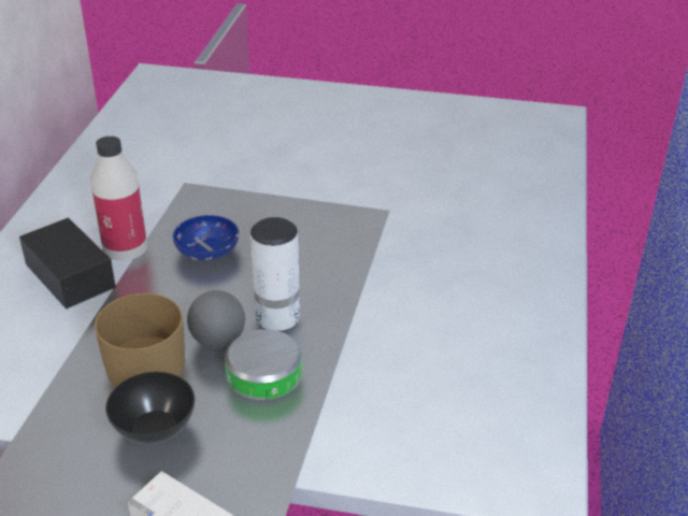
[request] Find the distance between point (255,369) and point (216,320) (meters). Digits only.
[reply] 0.077
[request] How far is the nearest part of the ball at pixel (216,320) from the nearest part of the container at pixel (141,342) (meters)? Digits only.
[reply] 0.008
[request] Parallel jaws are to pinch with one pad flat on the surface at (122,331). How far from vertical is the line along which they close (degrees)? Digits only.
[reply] 87
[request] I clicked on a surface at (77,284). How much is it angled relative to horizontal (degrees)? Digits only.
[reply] 90
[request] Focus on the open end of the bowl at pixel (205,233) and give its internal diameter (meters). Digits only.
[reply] 0.080
